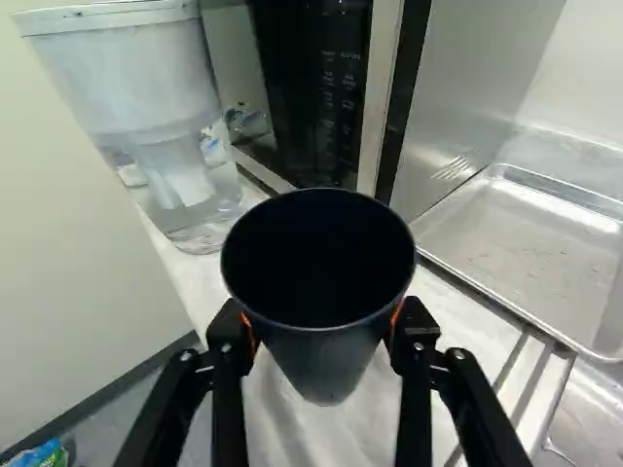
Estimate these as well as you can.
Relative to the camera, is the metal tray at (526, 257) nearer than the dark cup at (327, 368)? No.
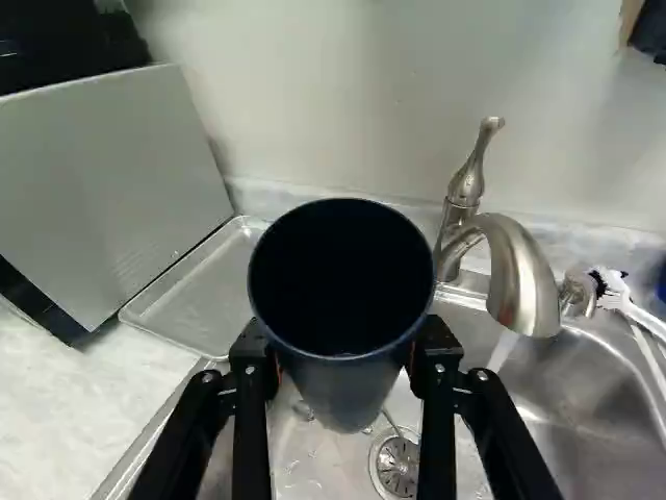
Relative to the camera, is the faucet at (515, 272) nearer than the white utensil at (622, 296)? Yes.
